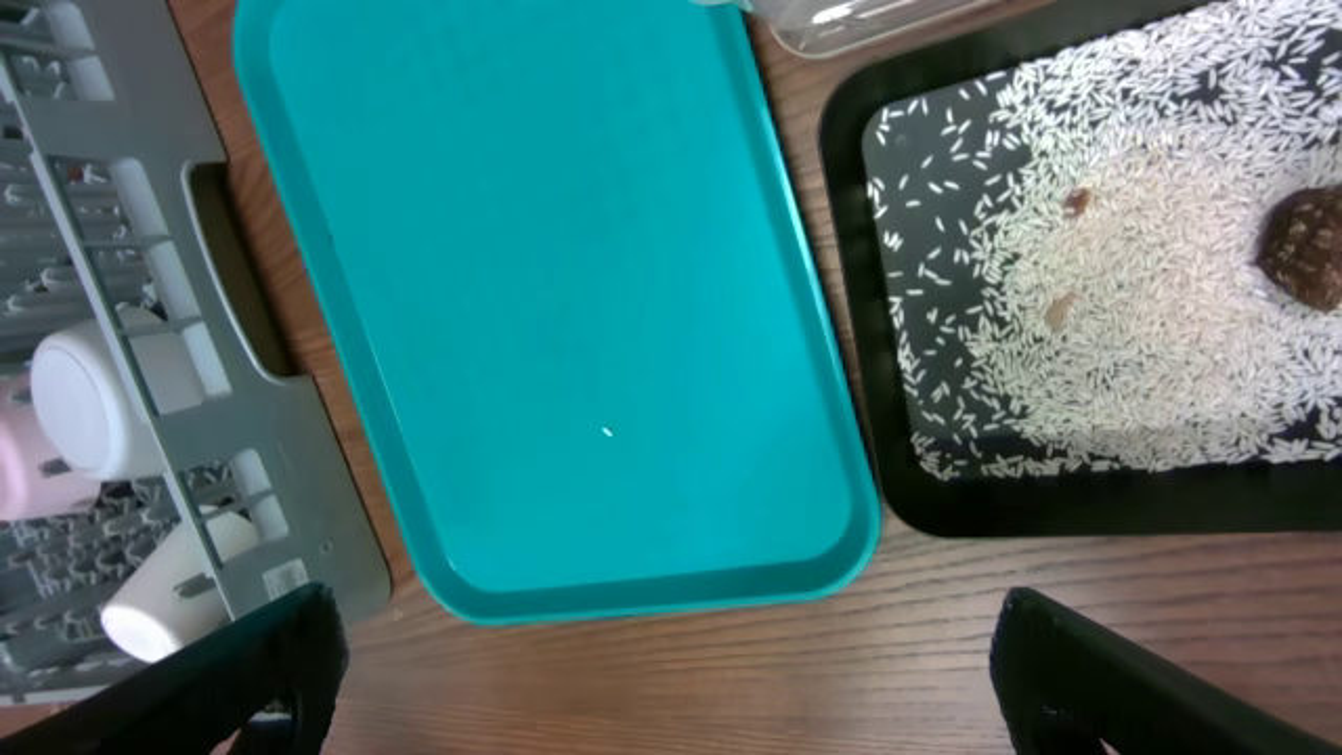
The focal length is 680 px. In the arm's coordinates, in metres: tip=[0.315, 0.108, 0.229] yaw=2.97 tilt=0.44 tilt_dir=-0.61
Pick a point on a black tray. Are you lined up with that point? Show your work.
Black tray: pixel (1254, 495)
Where the gripper would land: (871, 339)
Error right in the image: about 0.144 m
Error up in the image: about -0.047 m
Image right, in the arm's axes = (cos(yaw), sin(yaw)) = (cos(2.97), sin(2.97)) = (-0.985, 0.171)
Image up, in the arm's axes = (-sin(yaw), cos(yaw)) = (-0.171, -0.985)
Move = error right * image right + error up * image up = 0.144 * (-0.985, 0.171) + (-0.047) * (-0.171, -0.985) = (-0.134, 0.071) m
New position = tip + move = (0.315, 0.108) + (-0.134, 0.071) = (0.181, 0.179) m
Length of the move = sqrt((-0.134)^2 + 0.071^2) = 0.152 m
Lined up (within 0.02 m)? 0.152 >= 0.02, so no
